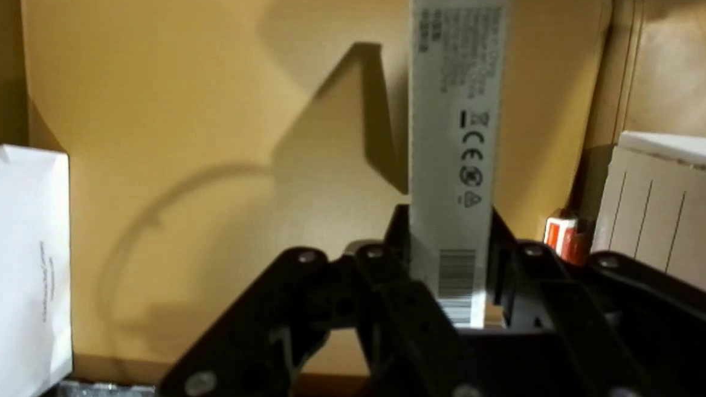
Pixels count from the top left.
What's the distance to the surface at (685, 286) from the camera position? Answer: 11.0 centimetres
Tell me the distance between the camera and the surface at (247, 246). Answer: 43.6 centimetres
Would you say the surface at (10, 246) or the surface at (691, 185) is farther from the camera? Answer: the surface at (10, 246)
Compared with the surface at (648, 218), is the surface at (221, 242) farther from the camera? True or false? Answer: true
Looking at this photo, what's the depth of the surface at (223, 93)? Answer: 41.5 centimetres
